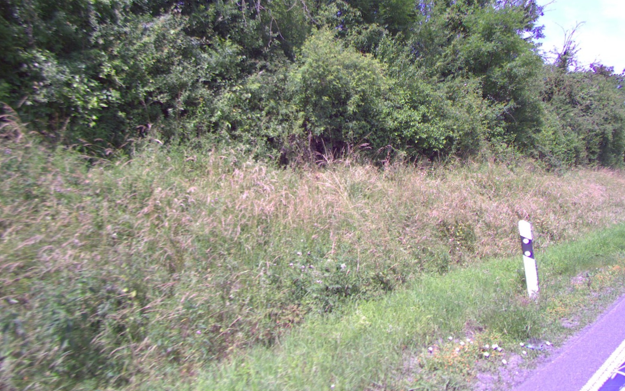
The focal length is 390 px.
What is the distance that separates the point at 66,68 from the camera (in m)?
5.21

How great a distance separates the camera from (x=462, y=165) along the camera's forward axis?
1249 cm

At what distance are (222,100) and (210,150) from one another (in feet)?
3.52

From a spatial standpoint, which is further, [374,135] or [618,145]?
[618,145]

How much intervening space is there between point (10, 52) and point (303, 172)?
15.6 feet

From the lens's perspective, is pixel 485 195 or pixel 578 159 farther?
pixel 578 159

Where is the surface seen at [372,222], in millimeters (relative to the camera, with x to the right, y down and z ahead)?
(984, 429, 6457)

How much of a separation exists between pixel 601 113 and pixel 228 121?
81.6 feet

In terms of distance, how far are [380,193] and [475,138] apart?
21.8 ft

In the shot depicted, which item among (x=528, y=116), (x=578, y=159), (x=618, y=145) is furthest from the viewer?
(x=618, y=145)

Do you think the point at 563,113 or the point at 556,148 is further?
the point at 563,113

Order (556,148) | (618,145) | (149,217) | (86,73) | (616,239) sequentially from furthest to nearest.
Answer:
(618,145) > (556,148) > (616,239) > (86,73) > (149,217)

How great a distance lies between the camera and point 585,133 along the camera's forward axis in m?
21.3

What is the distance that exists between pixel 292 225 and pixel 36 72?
3903 millimetres

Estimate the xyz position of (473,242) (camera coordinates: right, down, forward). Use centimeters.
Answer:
(317, 89, 777)

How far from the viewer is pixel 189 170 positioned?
6.36 m

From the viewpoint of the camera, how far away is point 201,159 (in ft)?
21.3

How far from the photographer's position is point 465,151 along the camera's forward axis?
1258 centimetres

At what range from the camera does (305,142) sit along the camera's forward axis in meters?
8.22

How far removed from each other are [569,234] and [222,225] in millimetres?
9480

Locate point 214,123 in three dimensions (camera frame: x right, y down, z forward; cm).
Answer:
(-187, -131, 740)

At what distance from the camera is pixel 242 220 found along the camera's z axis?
469cm

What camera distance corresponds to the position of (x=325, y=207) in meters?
6.06
